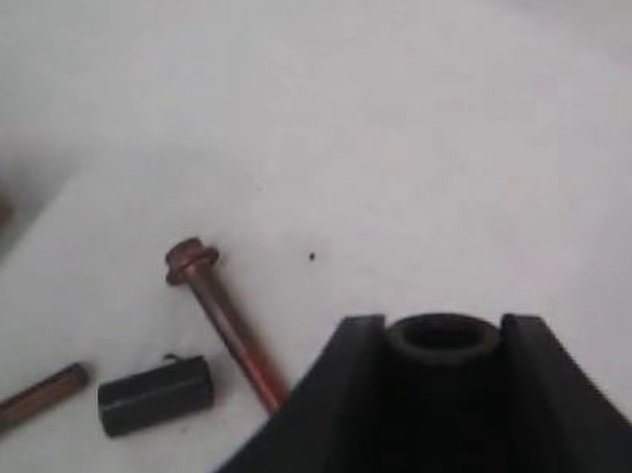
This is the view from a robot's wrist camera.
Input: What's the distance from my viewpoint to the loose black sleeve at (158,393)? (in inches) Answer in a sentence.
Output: The distance between the lens and the loose black sleeve at (158,393) is 9.9 in.
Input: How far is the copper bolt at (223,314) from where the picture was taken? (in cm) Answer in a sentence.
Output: Measured from the camera, the copper bolt at (223,314) is 26.9 cm away.
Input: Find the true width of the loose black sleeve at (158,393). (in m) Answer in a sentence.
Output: The loose black sleeve at (158,393) is roughly 0.017 m across.
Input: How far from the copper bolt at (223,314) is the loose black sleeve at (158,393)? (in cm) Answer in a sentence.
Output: As the crow flies, the loose black sleeve at (158,393) to the copper bolt at (223,314) is 3.2 cm.
